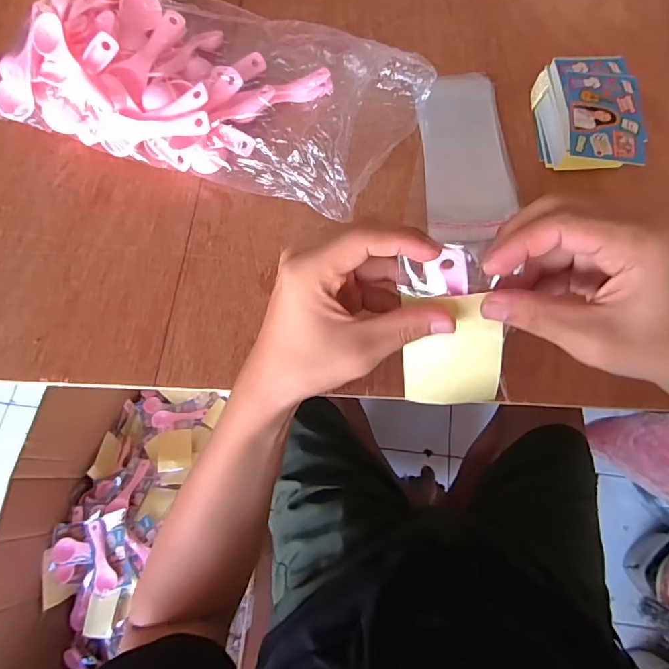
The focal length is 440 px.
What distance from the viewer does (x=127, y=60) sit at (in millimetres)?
407

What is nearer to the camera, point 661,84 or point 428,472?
point 661,84

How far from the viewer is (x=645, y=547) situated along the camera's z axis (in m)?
1.135

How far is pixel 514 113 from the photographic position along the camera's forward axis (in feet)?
1.362

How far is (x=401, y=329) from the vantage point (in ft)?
0.807

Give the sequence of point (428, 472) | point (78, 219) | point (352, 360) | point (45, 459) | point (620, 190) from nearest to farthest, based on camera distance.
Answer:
point (352, 360), point (620, 190), point (78, 219), point (45, 459), point (428, 472)

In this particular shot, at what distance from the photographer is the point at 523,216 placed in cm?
22.9

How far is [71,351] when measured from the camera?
0.386 meters

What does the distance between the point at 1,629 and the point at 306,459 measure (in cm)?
63.4

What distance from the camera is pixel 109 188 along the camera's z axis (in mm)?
431

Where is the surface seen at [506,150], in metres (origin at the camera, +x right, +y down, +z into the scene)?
(0.169, -0.182, 0.403)

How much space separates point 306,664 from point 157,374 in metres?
0.307

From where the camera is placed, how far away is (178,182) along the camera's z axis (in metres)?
0.424

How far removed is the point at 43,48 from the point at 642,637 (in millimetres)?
1582

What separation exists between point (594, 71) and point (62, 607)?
1.203 m

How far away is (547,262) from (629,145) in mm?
191

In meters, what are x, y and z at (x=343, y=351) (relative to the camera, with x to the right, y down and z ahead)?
(0.006, 0.007, 0.247)

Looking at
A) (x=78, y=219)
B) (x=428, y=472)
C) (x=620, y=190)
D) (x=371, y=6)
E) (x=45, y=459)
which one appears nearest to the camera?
(x=620, y=190)

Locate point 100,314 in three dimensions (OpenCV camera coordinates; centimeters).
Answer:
(-19.9, -2.1, 39.3)

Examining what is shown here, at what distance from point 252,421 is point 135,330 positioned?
0.548 ft

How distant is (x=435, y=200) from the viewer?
392 mm

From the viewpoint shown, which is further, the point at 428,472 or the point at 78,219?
the point at 428,472
